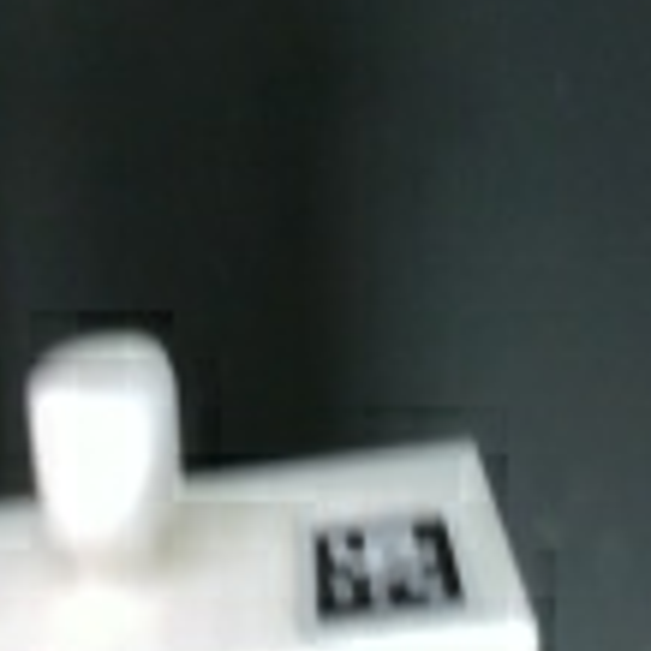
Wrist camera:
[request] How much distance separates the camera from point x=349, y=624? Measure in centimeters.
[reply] roughly 12.5 centimeters
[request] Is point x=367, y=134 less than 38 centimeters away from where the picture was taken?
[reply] yes
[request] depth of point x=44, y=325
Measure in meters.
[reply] roughly 0.204 meters
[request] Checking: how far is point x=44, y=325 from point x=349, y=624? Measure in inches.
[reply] roughly 4.1 inches
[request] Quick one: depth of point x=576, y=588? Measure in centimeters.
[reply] roughly 21.6 centimeters
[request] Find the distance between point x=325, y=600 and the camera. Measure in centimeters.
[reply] roughly 12.9 centimeters
